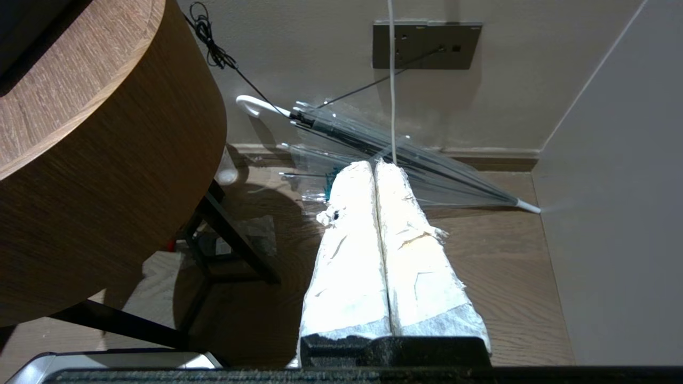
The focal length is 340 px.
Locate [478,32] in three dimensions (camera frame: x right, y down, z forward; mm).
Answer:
(221, -263, 550)

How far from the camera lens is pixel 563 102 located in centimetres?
67.3

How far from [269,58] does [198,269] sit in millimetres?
499

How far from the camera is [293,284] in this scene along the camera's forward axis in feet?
2.526

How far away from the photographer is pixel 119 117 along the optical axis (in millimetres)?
248

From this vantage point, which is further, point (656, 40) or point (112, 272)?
point (656, 40)

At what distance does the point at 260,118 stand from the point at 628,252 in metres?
0.725

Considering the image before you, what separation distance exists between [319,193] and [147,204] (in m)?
0.575

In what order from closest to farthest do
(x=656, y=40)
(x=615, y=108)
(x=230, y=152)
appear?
(x=656, y=40), (x=615, y=108), (x=230, y=152)

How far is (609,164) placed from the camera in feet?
1.846

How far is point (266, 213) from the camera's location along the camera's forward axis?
2.814 feet

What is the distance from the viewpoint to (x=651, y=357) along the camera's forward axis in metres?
0.466

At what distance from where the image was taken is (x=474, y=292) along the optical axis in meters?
0.731

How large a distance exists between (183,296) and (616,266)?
32.94 inches

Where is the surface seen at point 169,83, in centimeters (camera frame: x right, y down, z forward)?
(-14.9, -9.6, 29.2)

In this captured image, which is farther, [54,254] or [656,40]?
[656,40]

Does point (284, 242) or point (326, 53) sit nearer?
point (326, 53)

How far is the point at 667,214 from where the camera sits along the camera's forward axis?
1.452 ft

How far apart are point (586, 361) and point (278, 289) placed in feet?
2.021

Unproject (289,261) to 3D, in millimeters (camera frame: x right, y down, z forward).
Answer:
(-123, 156, 796)

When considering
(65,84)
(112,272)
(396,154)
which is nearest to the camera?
(65,84)

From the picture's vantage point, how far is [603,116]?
1.898ft

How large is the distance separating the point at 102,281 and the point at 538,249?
0.802 meters
